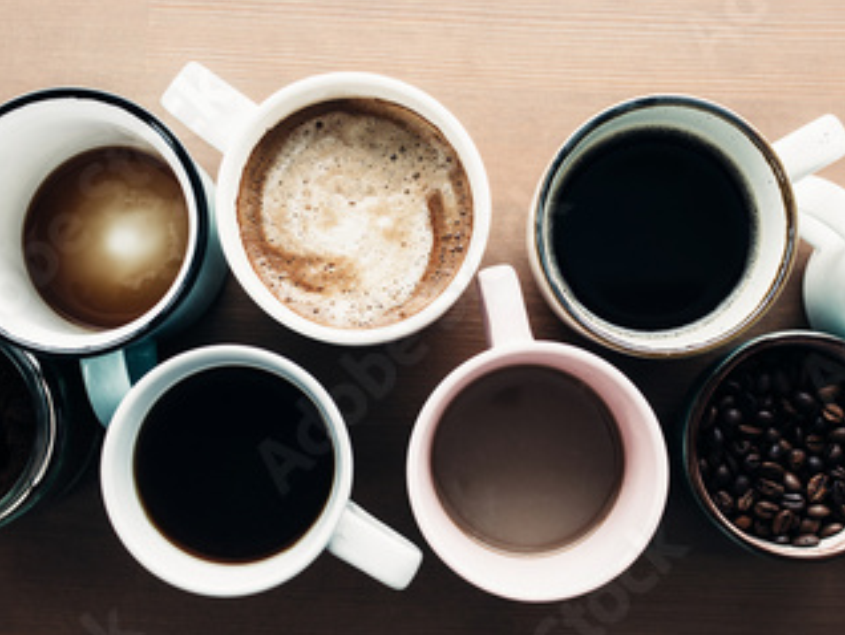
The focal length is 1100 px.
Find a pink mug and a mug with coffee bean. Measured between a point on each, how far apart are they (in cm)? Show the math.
Pink mug: at (535, 463), depth ≈ 39.5 cm
Mug with coffee bean: at (806, 450), depth ≈ 39.3 cm
Gap in the image plane ≈ 9.6 cm
Depth gap = 39.5 - 39.3 = 0.2 cm
Distance = sqrt(gap in the image plane^2 + depth gap^2) = sqrt(9.6^2 + 0.2^2) = 9.6 cm
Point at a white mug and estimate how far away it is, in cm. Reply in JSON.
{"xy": [1, 213], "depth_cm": 36.4}
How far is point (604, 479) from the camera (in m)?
0.390
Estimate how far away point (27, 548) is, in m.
0.415
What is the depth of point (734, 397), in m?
0.392
